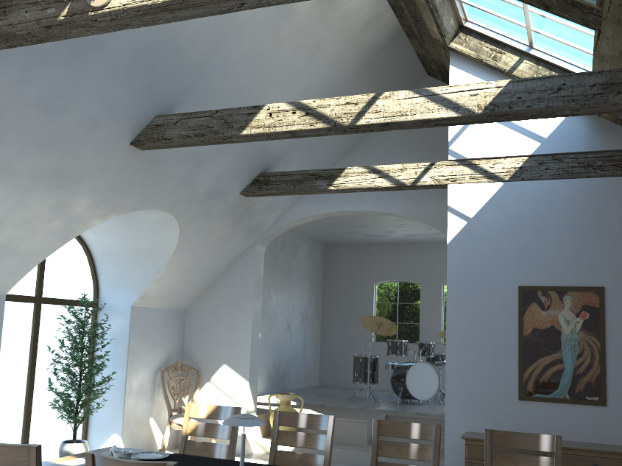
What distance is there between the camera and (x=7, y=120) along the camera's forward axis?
15.0ft

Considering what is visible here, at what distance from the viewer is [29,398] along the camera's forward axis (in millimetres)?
6959

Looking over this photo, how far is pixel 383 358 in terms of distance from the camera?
13.0 meters

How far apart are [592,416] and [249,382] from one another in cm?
424

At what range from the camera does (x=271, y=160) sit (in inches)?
286

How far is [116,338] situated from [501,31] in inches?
215

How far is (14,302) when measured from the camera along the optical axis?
6829 mm

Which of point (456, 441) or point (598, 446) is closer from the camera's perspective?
point (598, 446)

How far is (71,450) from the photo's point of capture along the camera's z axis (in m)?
6.87

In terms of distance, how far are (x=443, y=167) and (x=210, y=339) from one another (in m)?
3.98

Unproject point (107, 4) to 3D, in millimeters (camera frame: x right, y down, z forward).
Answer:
(-1004, -1123, 3252)

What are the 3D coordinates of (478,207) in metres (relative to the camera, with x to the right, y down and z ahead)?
(1.63, -0.24, 6.34)

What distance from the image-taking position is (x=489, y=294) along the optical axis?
618cm

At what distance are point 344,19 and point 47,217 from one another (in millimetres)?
3229

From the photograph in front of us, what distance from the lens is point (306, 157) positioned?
775cm

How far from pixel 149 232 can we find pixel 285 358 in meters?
5.31

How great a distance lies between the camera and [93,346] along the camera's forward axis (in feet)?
23.9

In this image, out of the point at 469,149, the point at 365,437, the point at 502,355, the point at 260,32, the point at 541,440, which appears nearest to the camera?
the point at 541,440

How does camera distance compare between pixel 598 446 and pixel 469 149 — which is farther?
pixel 469 149

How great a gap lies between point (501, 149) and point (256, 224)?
10.6 ft

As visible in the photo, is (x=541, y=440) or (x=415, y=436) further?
(x=415, y=436)

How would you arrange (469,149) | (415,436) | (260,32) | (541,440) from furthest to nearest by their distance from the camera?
(469,149), (260,32), (415,436), (541,440)

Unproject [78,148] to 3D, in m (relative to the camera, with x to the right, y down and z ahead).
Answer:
(-1.85, -0.67, 5.23)
